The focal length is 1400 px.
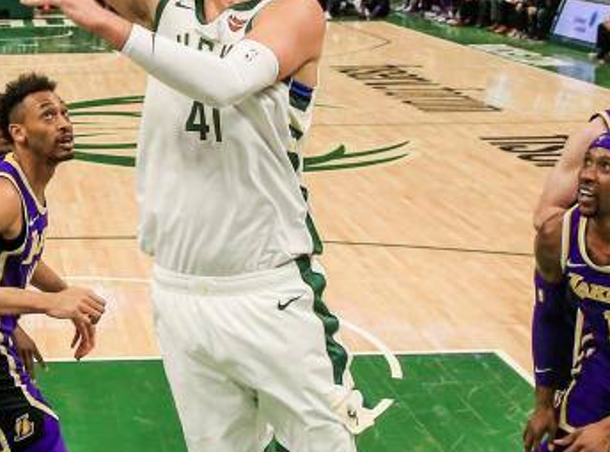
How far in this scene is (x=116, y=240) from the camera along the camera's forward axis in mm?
9636

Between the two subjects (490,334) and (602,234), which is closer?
(602,234)

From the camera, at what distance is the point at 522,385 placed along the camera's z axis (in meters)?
7.04

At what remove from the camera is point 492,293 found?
8710 mm

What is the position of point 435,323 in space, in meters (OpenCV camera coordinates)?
(0.73, 0.55, 8.06)

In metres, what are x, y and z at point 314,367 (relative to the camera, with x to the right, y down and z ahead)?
(0.02, 0.37, 3.70)

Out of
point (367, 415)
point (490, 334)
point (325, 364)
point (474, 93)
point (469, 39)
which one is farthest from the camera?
point (469, 39)

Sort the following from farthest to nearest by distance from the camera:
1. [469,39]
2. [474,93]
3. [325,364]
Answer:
[469,39], [474,93], [325,364]

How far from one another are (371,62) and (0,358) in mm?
16014

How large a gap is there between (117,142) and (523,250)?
488cm

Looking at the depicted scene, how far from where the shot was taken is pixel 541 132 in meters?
14.4

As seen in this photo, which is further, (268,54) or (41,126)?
(41,126)

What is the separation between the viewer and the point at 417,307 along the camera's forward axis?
329 inches

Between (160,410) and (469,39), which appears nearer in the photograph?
(160,410)

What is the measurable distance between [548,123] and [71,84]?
5821 mm

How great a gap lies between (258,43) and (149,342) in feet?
14.6

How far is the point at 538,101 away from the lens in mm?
16279

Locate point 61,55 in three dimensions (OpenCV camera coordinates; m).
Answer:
(-3.50, -2.45, 19.99)

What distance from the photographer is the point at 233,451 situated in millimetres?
3766

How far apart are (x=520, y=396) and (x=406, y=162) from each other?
6.01 meters

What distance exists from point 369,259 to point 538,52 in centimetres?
1230

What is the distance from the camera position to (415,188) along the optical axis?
11623 millimetres

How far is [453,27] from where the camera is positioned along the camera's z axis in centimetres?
2485
